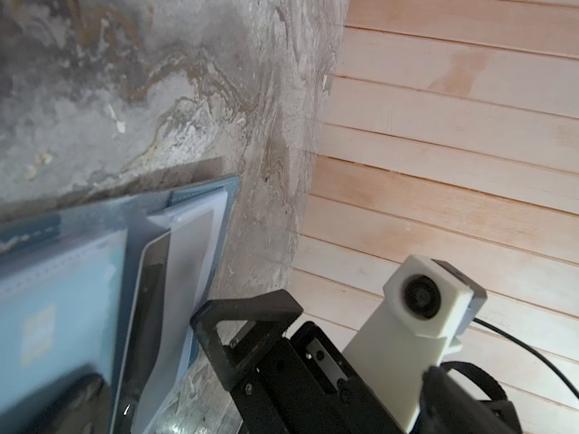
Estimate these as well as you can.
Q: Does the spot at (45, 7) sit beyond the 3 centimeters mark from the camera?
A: Yes
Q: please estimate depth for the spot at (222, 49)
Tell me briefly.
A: Maybe 14.0 centimeters.
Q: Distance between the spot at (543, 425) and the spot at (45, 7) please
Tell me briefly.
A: ~81.1 centimeters
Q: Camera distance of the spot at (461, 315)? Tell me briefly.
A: Its depth is about 19.1 centimeters.
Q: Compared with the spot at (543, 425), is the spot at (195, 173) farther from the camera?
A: No
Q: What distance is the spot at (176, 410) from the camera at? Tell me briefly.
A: About 20.2 centimeters from the camera.
